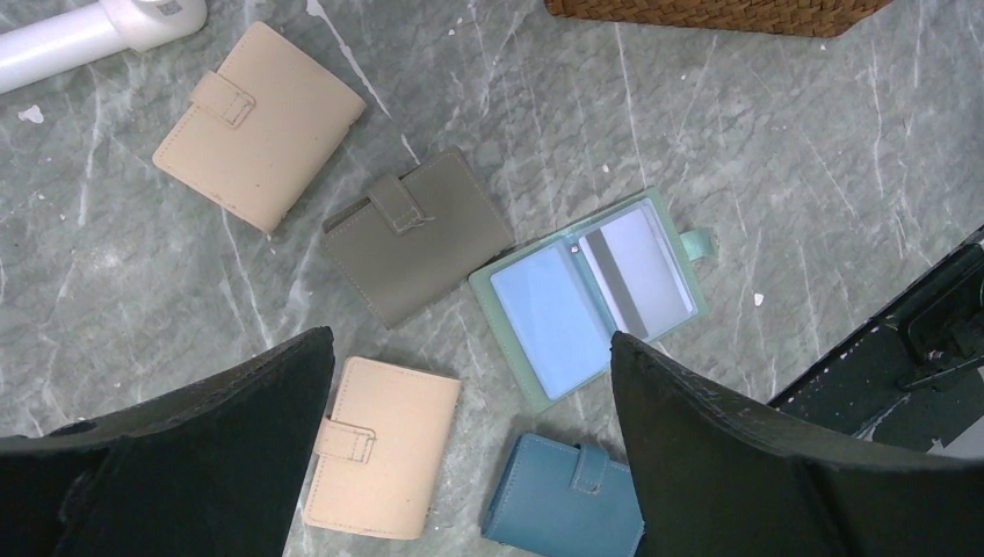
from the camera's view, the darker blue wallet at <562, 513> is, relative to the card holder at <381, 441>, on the right.
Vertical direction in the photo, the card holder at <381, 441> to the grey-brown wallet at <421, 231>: up.
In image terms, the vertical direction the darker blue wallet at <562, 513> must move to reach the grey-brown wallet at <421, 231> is up.
